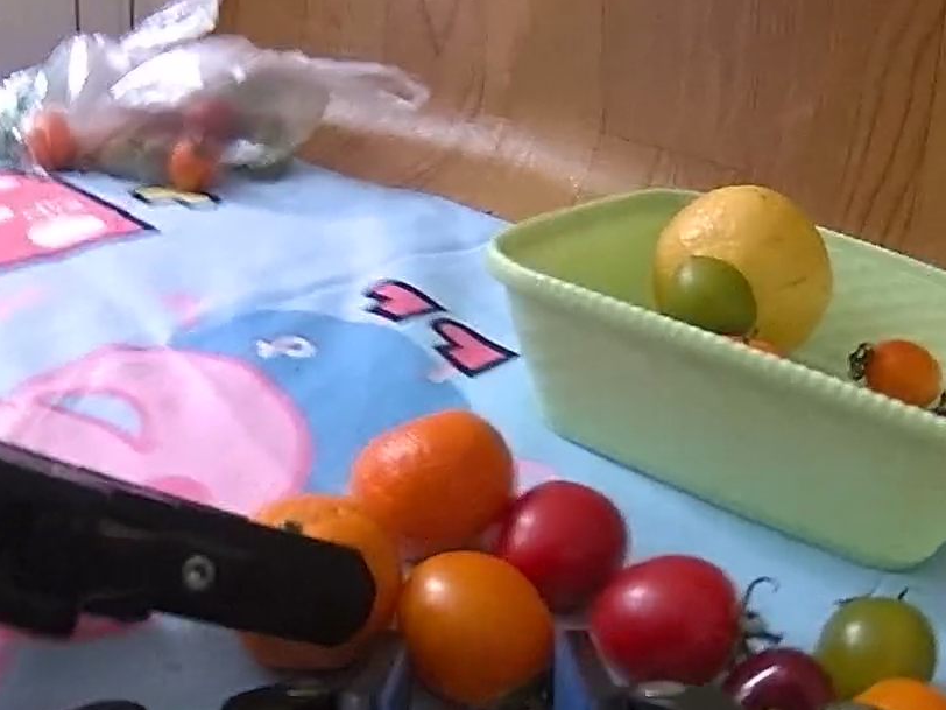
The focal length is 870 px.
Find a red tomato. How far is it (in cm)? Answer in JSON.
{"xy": [670, 616], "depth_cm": 16.6}
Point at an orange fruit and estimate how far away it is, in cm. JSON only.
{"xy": [430, 479], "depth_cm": 18.8}
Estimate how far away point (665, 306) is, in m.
0.271
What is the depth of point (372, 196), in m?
0.461
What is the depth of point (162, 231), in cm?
39.1
